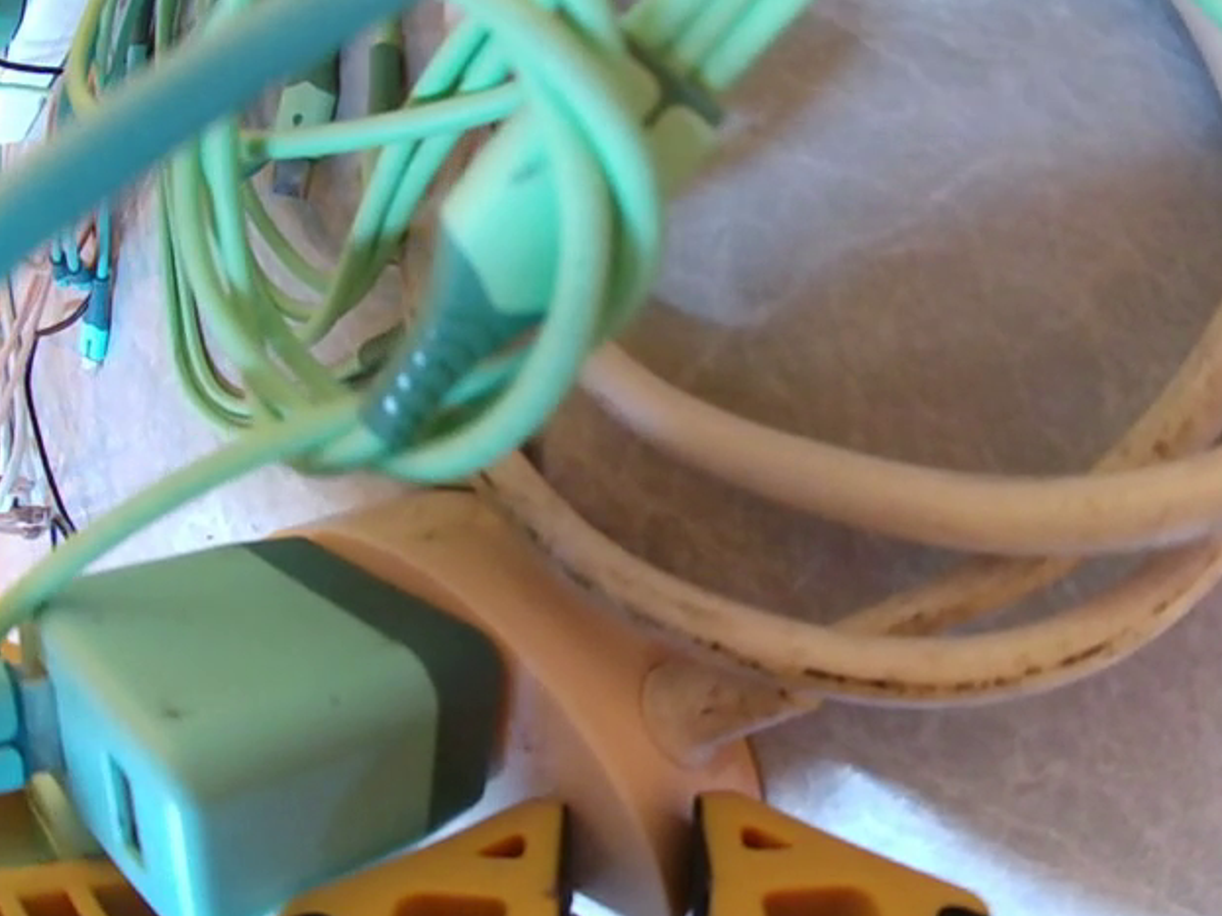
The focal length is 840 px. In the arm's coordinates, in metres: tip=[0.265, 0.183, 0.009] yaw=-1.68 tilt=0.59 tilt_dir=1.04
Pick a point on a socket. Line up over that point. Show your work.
Socket: pixel (550, 628)
Spot straight below the gripper: (656, 797)
Offset right in the image ~ -0.012 m
Offset up in the image ~ 0.021 m
Image right, in the arm's axes = (cos(yaw), sin(yaw)) = (cos(-1.68), sin(-1.68)) = (-0.109, -0.994)
Image up, in the arm's axes = (-sin(yaw), cos(yaw)) = (0.994, -0.109)
Move = offset right * image right + offset up * image up = -0.012 * (-0.109, -0.994) + 0.021 * (0.994, -0.109) = (0.022, 0.010) m
Target = tip + move = (0.265, 0.183) + (0.022, 0.010) = (0.287, 0.193) m
Length of the move = sqrt(0.022**2 + 0.010**2) = 0.024 m
Lined up to begin with (within 0.02 m)? 0.024 >= 0.02, so no
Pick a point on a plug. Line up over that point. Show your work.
Plug: pixel (254, 726)
Spot straight below the gripper: (656, 797)
Offset right in the image ~ -0.023 m
Offset up in the image ~ 0.023 m
Image right, in the arm's axes = (cos(yaw), sin(yaw)) = (cos(-1.68), sin(-1.68)) = (-0.109, -0.994)
Image up, in the arm's axes = (-sin(yaw), cos(yaw)) = (0.994, -0.109)
Move = offset right * image right + offset up * image up = -0.023 * (-0.109, -0.994) + 0.023 * (0.994, -0.109) = (0.025, 0.020) m
Target = tip + move = (0.265, 0.183) + (0.025, 0.020) = (0.290, 0.203) m
Length of the move = sqrt(0.025**2 + 0.020**2) = 0.032 m
Lined up to begin with (within 0.02 m)? 0.032 >= 0.02, so no
